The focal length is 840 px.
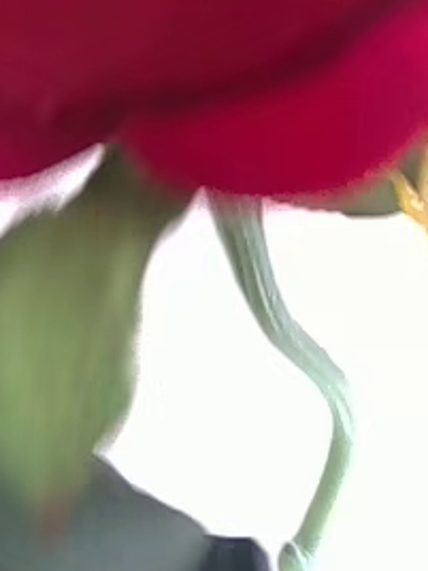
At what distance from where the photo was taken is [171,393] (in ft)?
0.468

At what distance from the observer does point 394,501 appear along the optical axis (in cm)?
17.0

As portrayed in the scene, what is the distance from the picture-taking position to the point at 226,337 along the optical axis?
142mm

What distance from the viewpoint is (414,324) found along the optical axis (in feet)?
0.510

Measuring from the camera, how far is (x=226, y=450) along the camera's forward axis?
5.94 inches

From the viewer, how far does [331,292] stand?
0.481 ft

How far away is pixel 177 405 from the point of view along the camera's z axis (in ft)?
0.472

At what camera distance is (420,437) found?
6.56 inches
